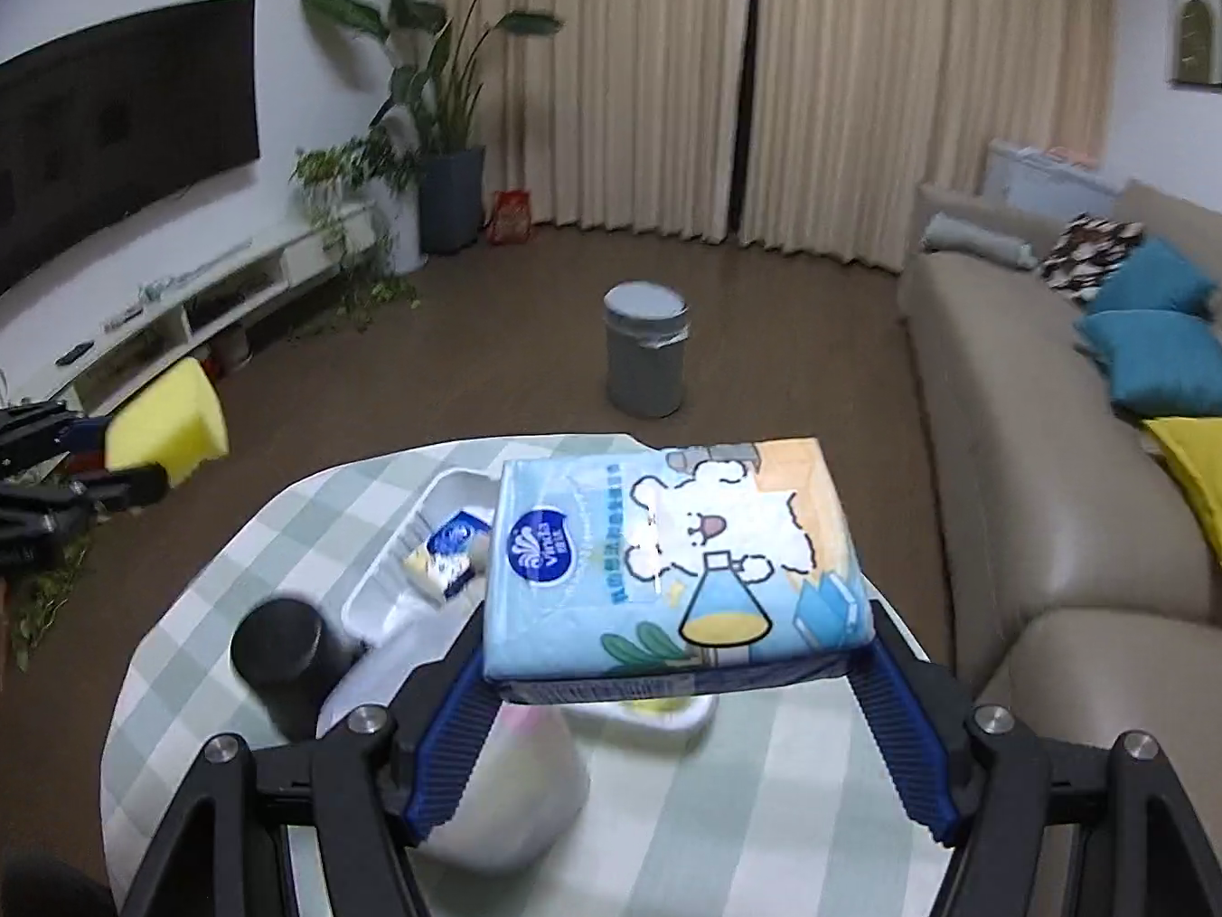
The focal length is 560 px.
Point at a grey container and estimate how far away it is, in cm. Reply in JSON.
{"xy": [648, 317], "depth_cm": 124.3}
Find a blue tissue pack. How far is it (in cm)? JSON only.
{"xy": [688, 571], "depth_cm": 10.2}
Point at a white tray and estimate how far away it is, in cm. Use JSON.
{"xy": [382, 603], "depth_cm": 38.2}
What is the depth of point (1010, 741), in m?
0.064
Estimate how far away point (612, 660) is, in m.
0.092
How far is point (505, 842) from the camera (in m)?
0.221
